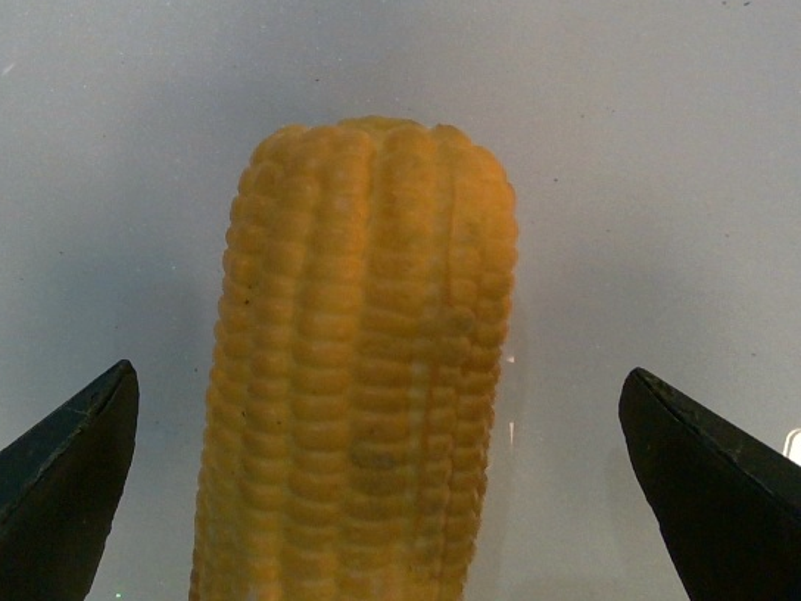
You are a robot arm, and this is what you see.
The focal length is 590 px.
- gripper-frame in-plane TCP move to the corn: Left 0.3 cm / up 1.8 cm
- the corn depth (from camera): 8.5 cm
